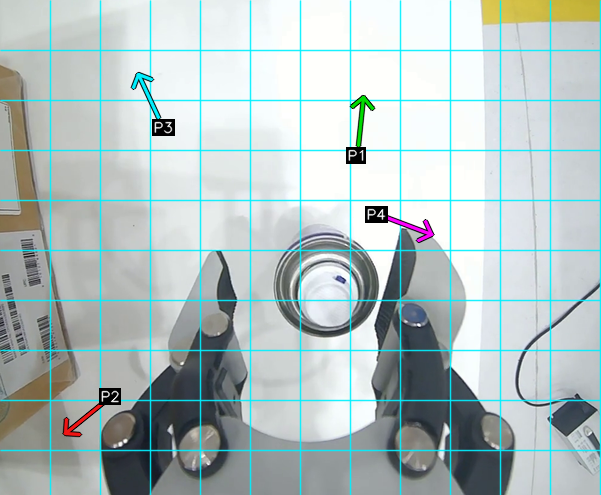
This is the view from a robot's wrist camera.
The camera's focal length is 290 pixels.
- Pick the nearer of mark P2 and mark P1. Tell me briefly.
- Mark P1 is nearer the lens.
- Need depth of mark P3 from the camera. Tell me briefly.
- Roughly 0.199 m from the viewpoint.
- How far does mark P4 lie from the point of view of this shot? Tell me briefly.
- 0.213 m or so.
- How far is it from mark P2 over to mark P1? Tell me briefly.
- About 0.352 m.
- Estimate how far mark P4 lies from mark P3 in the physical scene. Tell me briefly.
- I get 0.239 m.
